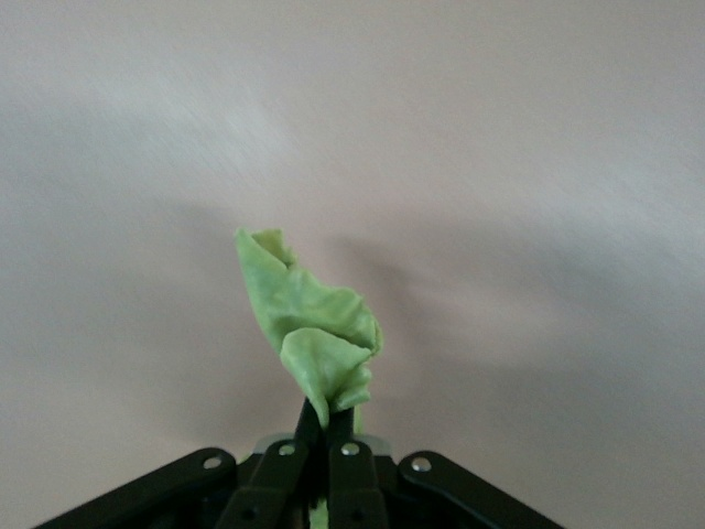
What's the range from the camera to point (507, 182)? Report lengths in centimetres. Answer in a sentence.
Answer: Relative to the camera, point (507, 182) sits at a depth of 21.8 cm.
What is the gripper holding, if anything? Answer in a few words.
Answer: A crumpled piece of soft green material
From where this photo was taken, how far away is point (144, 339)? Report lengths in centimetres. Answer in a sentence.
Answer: Relative to the camera, point (144, 339) sits at a depth of 24.2 cm.
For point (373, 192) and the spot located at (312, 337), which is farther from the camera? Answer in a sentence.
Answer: For point (373, 192) versus the spot located at (312, 337), the deeper object is point (373, 192).
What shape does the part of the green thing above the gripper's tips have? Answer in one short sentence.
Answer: It is an irregular, folded shape that narrows towards the gripper's tips.
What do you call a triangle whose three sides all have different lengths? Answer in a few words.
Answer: A scalene triangle
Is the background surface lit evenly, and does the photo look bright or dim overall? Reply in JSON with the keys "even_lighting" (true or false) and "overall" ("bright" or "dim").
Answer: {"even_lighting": false, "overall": "dim"}
